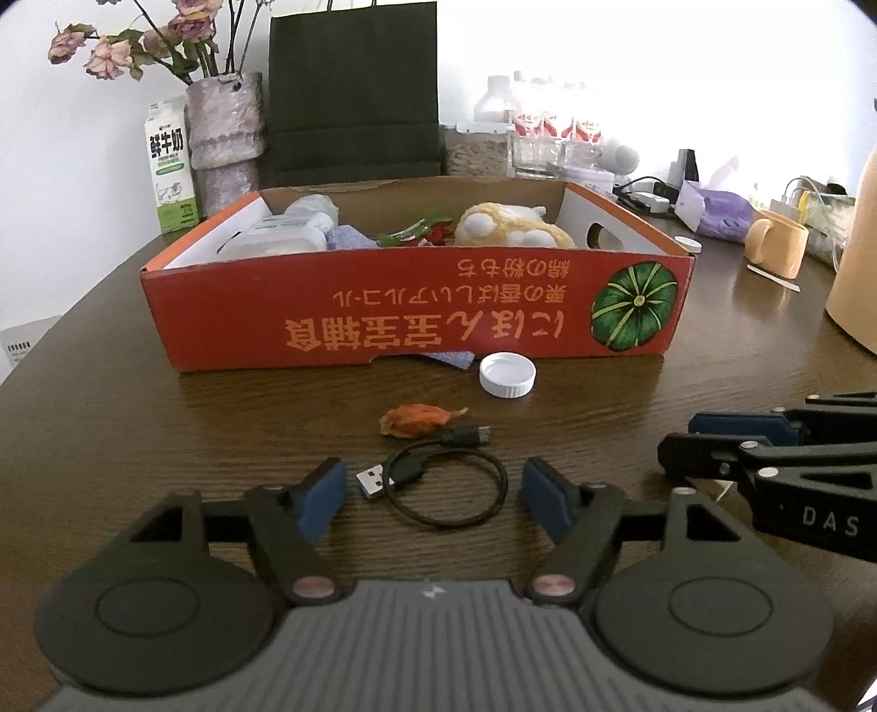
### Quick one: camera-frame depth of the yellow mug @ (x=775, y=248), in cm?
40.1cm

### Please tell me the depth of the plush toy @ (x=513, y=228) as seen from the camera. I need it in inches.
11.9in

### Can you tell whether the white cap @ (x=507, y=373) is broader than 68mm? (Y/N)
N

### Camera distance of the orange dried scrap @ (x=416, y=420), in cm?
18.5cm

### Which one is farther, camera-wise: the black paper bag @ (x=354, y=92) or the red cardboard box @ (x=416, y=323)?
the black paper bag

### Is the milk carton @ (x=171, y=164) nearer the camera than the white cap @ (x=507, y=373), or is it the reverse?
the white cap

